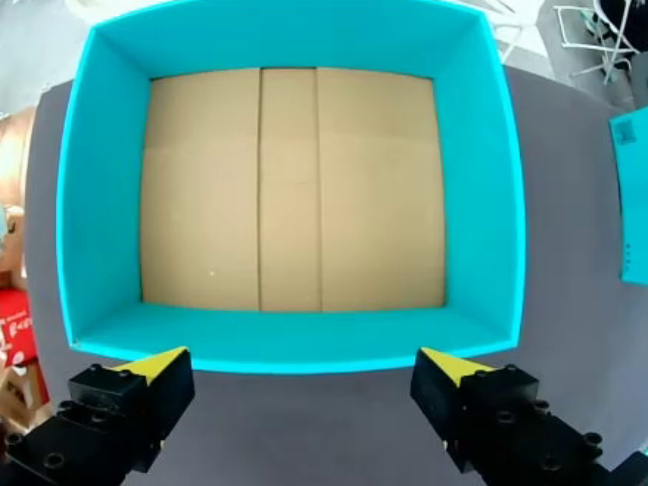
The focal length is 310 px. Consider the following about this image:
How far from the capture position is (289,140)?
12.87 inches

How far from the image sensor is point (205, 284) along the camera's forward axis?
32.5cm

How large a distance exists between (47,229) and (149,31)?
30.7cm

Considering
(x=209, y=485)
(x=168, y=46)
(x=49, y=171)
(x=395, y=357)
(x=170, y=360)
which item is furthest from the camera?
(x=209, y=485)

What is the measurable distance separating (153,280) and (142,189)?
4.27 inches

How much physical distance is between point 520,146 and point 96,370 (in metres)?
0.475

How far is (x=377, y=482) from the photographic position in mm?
354

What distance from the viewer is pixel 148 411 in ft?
0.225

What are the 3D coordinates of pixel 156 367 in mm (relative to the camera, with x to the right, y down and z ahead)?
(-52, 40, 83)

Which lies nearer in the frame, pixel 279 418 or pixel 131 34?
pixel 131 34

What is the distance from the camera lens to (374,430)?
350 mm

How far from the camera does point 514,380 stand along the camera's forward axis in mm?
70

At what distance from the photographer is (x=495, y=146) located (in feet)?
0.753

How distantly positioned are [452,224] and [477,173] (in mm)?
77

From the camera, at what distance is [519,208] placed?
0.208 m

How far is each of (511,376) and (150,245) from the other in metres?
0.356

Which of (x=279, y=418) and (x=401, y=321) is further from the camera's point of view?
(x=279, y=418)

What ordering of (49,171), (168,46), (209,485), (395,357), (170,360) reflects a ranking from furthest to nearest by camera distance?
(209,485)
(49,171)
(168,46)
(395,357)
(170,360)

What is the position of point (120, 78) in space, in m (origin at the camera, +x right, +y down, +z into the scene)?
(-0.213, -0.174, 0.243)

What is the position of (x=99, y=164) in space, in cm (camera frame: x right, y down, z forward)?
(-21.2, -7.4, 23.3)

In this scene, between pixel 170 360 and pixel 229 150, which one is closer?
pixel 170 360

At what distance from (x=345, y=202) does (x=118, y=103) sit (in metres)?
0.271

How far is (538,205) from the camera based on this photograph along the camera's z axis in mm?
358
